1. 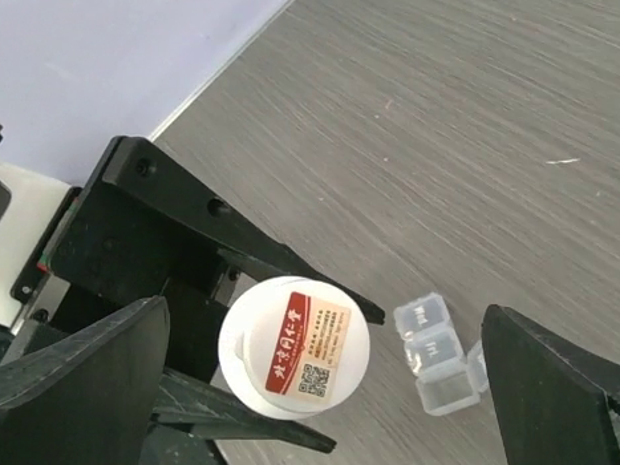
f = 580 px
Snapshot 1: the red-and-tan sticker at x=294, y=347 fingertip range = 0.025 m.
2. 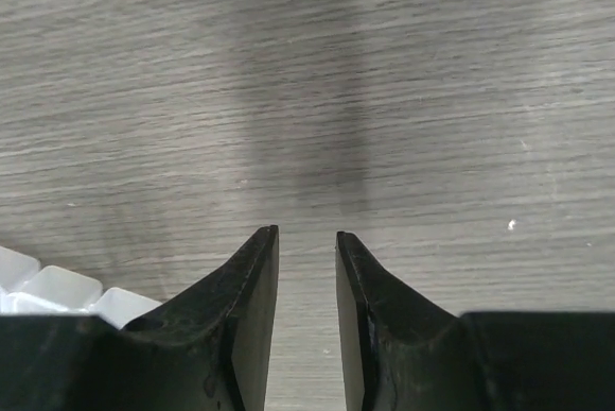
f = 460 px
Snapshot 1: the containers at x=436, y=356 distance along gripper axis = 0.125 m.
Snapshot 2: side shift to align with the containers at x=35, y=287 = Left: 0.110 m.
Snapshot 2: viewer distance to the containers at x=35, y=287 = 0.186 m.
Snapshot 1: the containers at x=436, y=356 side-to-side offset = Right: 0.079 m.
